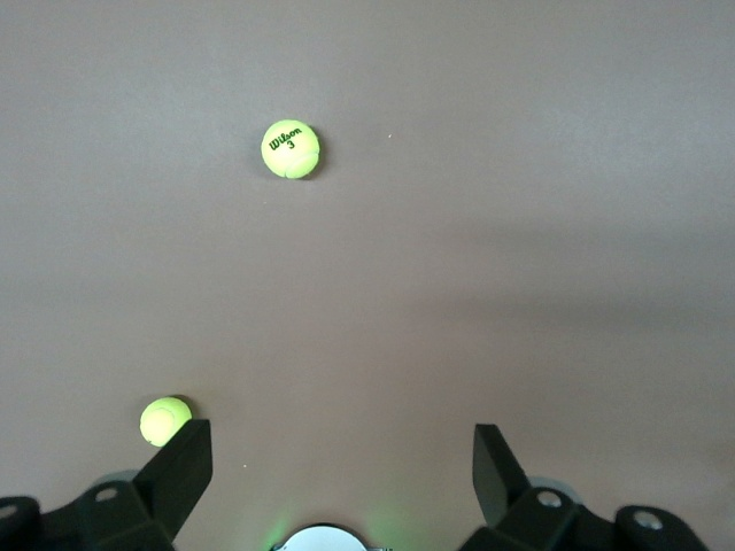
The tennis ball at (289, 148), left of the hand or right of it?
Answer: It's left for the tennis ball at (289, 148).
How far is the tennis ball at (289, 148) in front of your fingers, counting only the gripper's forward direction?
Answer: Approx. 14.5 in.
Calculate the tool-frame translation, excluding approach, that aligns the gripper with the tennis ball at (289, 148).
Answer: Shift 3.3 in left and 7.2 in up.
